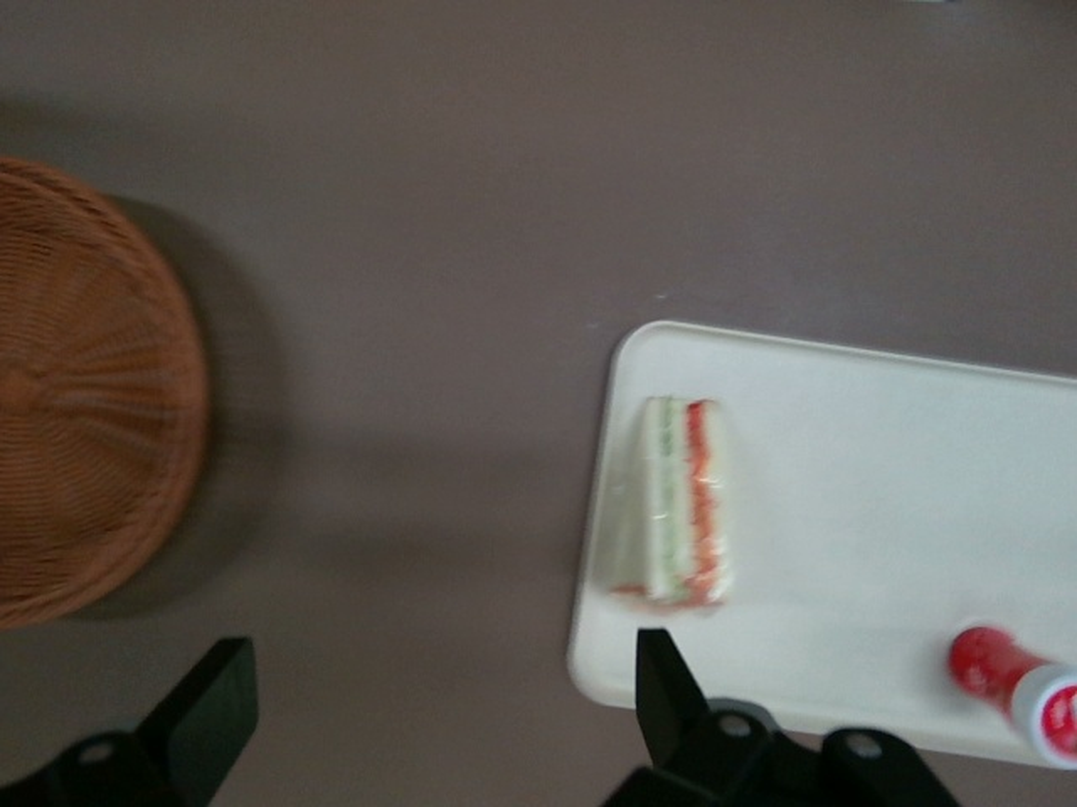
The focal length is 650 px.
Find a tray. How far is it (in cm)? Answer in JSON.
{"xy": [874, 490], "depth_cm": 44.6}
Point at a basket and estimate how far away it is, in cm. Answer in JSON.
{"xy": [84, 389], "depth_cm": 44.2}
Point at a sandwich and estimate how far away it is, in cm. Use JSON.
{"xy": [684, 500], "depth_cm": 40.0}
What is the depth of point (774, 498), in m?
0.45
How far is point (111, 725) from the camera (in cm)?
45.6
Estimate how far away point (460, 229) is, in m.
0.45
